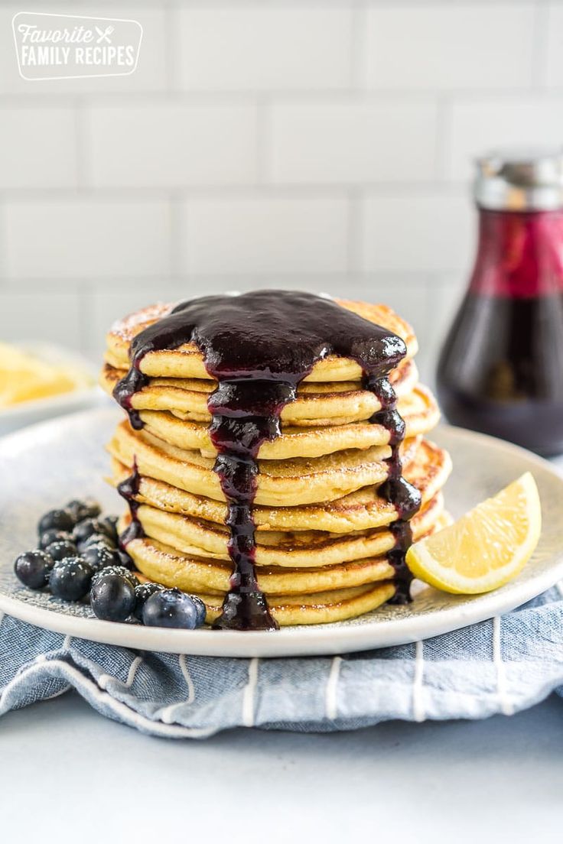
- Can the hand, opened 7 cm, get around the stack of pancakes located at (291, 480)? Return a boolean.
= False
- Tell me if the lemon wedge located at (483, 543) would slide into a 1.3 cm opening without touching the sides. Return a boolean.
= False
